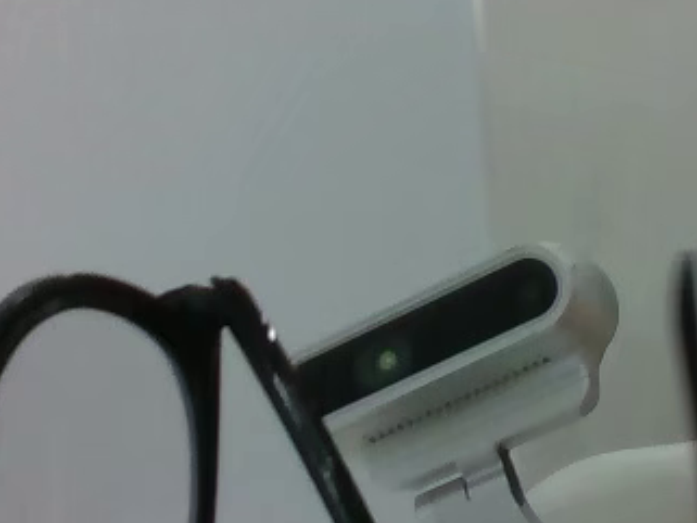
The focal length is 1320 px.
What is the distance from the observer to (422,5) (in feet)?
2.528

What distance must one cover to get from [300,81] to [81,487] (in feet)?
0.874

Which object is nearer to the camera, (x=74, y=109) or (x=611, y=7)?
(x=74, y=109)

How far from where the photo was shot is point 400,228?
75.9cm

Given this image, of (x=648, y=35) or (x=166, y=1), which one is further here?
(x=648, y=35)

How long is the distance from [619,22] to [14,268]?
4.520 ft

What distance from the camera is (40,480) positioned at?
2.546ft

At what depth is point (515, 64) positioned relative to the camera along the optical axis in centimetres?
189.2

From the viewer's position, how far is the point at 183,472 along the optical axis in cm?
76.3

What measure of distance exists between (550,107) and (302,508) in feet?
4.112

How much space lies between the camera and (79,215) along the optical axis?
0.790 metres

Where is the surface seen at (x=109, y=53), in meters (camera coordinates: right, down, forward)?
(-0.140, -0.122, 0.798)

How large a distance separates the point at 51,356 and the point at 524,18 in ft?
4.159

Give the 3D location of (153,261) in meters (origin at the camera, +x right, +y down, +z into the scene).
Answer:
(-0.113, 0.000, 0.780)

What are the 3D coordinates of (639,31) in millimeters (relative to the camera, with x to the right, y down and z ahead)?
(439, -348, 1986)

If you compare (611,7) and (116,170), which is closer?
(116,170)

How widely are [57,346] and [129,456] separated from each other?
7.8cm

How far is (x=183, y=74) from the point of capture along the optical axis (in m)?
0.789

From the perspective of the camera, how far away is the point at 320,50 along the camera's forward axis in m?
0.778

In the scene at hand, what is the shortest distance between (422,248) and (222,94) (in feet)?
0.489

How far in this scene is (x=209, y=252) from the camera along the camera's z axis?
30.53 inches
